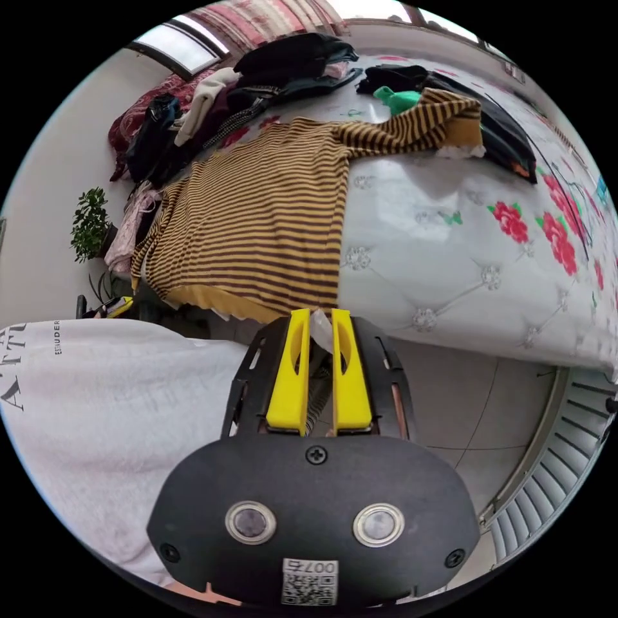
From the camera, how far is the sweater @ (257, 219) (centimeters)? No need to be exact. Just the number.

25

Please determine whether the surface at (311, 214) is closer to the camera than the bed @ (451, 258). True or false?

false

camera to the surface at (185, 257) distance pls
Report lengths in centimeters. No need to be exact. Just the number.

31

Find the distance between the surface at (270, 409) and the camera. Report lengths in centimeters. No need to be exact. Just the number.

6

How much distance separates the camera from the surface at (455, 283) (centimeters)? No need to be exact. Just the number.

16

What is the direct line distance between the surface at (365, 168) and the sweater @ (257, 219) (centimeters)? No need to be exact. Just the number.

18

